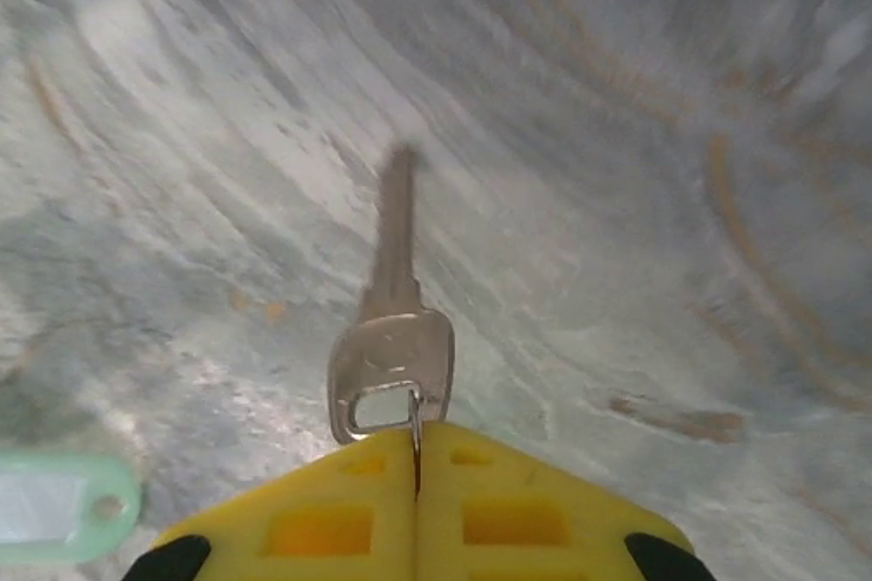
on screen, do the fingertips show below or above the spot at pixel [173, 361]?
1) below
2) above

1

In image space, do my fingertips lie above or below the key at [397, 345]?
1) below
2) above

1

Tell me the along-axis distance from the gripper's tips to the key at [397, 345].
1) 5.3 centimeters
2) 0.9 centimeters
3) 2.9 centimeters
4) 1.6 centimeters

3

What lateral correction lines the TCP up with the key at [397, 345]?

0.3 centimeters to the left

